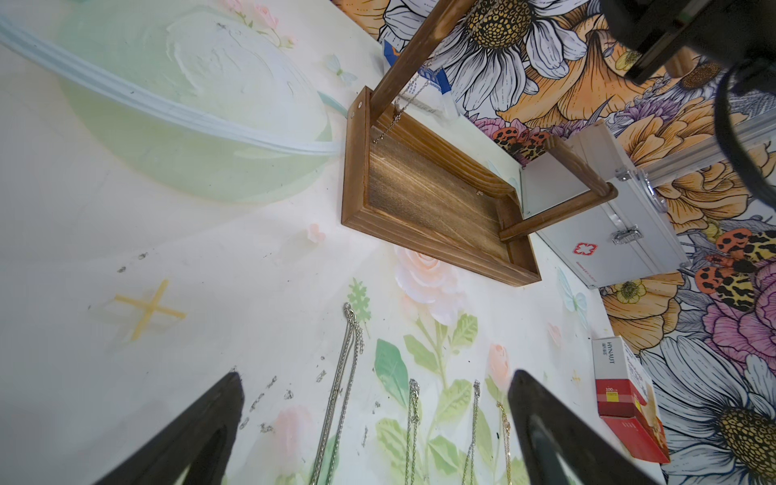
How far does the arm still need to advance before the fingertips are even with the brown wooden jewelry display stand at x=432, y=201?
Answer: 27.3 cm
For alignment with the brown wooden jewelry display stand at x=432, y=201, what lateral step should the arm take?
Answer: 6.9 cm to the right
